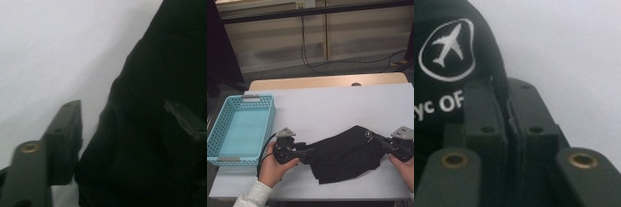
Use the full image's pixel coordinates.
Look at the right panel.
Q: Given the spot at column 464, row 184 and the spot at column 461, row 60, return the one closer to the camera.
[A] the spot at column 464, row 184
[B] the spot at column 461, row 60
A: A
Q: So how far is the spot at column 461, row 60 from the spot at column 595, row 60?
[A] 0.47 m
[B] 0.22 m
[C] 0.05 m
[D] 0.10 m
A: D
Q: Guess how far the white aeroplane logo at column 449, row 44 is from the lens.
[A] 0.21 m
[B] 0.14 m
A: B
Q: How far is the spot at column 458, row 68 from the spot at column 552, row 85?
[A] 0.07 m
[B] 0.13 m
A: A
